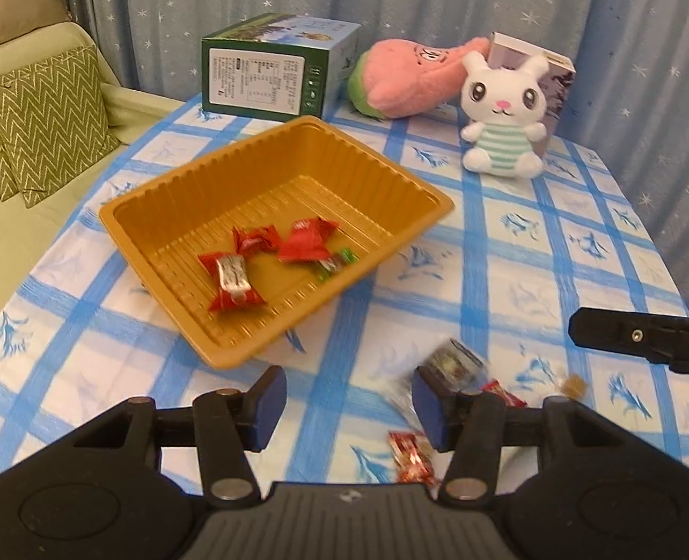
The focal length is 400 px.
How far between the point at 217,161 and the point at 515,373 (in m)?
0.355

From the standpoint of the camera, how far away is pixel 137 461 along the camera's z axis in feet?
0.207

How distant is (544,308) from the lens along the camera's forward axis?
1.270ft

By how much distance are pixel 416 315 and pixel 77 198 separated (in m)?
1.007

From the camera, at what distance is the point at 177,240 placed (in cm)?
38.7

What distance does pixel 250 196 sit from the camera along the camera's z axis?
43.5 cm

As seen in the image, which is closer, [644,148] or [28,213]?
[644,148]

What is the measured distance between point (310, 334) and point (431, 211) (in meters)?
0.170

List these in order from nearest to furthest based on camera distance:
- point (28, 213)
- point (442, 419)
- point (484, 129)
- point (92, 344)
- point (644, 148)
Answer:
point (442, 419), point (92, 344), point (484, 129), point (644, 148), point (28, 213)

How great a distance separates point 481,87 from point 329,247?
0.322m

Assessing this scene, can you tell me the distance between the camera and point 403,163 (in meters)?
0.538

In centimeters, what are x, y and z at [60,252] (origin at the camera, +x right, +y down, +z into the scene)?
(-30.6, -2.9, 35.3)

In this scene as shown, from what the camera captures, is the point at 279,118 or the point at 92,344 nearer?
the point at 92,344

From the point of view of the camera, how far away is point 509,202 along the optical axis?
505 millimetres

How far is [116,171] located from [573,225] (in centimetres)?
62.6

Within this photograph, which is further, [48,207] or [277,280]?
[48,207]

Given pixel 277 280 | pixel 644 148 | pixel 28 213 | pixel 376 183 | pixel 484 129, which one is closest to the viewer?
pixel 277 280

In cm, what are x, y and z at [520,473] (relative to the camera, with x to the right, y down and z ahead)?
(13.7, 15.2, 26.5)

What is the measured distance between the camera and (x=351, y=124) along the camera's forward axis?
0.605 m

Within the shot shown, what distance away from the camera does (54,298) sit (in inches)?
12.45

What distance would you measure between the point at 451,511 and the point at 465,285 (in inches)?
14.18

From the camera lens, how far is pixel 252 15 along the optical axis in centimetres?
84.3

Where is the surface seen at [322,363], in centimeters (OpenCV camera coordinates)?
(-1.8, 6.7, 32.0)
